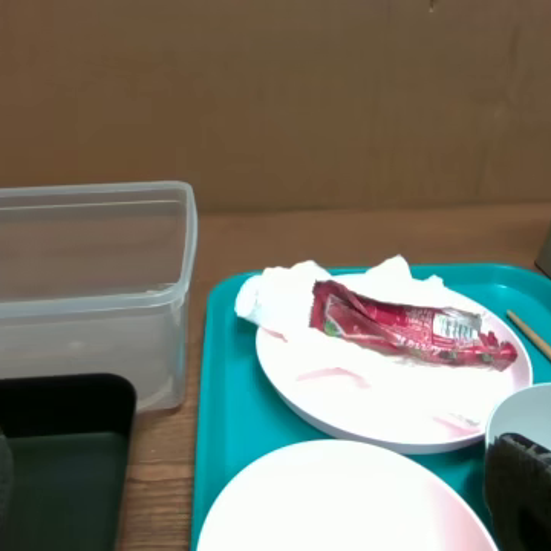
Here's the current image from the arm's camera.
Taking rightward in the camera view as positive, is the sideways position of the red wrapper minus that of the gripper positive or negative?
positive
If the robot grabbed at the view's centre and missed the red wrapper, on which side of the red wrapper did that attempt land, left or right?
left
